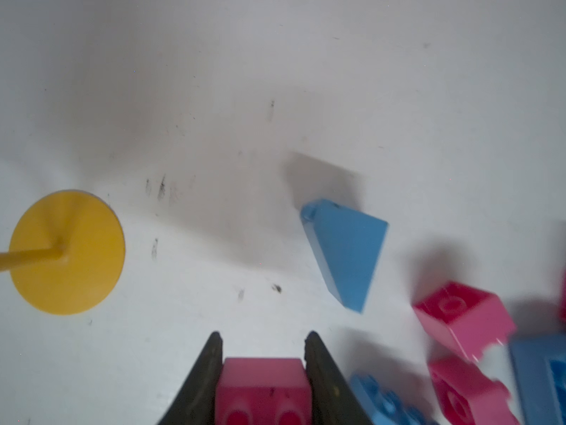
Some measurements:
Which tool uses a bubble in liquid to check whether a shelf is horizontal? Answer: A spirit level
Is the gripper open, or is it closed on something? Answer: The gripper is closed on a pink object.
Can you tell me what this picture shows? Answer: It shows a view from above of a pale, marked surface with a round yellow piece with a stem, a blue wedge-shaped piece and several pink and blue blocks, with dark gripper fingers at the bottom edge.
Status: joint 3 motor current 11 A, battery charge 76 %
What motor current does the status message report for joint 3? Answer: The motor current for joint 3 is 11 A.
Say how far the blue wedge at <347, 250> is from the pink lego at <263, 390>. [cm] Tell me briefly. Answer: Just about 7.8 cm.
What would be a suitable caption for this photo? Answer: Colorful toy pieces are scattered on a pale surface beneath a robot gripper.
